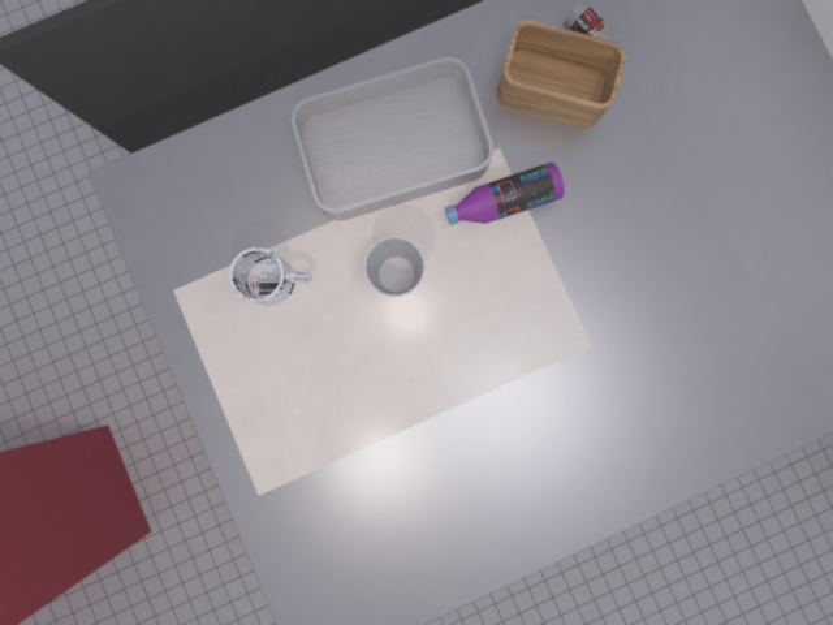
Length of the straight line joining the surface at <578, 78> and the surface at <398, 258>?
about 42.2 cm

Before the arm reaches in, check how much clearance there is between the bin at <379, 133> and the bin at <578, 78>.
about 4.3 cm

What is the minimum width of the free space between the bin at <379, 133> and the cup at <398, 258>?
about 6.9 cm

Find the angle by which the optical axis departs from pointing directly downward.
about 4 deg

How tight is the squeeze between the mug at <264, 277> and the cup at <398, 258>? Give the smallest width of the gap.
about 8.9 cm

